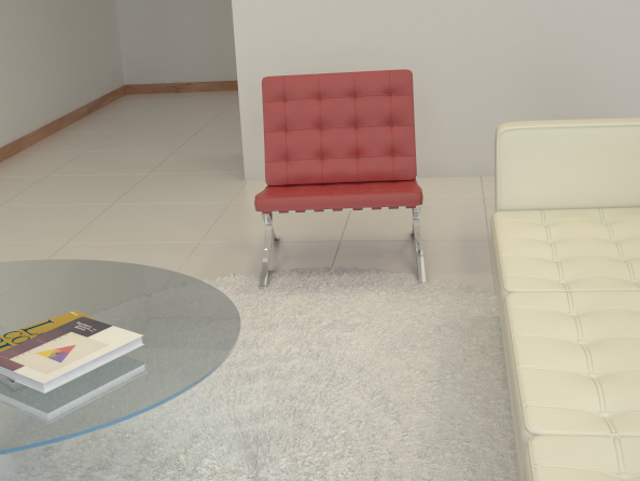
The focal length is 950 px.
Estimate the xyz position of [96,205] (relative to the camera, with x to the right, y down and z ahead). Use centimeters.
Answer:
(-129, -20, 545)

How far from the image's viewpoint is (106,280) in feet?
10.1

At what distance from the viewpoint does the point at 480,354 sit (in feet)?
10.9

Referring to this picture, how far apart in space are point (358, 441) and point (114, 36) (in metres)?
6.99

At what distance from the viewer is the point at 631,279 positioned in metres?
2.80

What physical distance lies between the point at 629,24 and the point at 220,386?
10.9 feet

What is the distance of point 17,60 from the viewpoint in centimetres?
695

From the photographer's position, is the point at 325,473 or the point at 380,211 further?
the point at 380,211

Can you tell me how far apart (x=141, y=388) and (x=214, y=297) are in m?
0.60

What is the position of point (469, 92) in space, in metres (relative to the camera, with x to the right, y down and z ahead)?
(0.85, -0.85, 5.47)

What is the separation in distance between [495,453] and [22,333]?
1.36m

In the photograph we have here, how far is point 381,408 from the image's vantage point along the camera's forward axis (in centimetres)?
302

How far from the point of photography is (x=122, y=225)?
198 inches

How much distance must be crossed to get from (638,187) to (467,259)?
3.44ft

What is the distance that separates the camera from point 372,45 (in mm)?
5452

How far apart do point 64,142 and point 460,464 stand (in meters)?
5.26

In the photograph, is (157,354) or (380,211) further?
(380,211)

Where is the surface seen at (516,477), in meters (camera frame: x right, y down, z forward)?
(0.52, 0.63, 2.62)

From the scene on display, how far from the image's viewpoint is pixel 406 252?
4404 mm

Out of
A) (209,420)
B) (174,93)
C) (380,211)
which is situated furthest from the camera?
(174,93)

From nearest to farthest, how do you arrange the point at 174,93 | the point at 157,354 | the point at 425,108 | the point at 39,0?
the point at 157,354, the point at 425,108, the point at 39,0, the point at 174,93

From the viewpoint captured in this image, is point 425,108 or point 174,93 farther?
point 174,93

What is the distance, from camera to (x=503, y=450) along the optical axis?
275cm
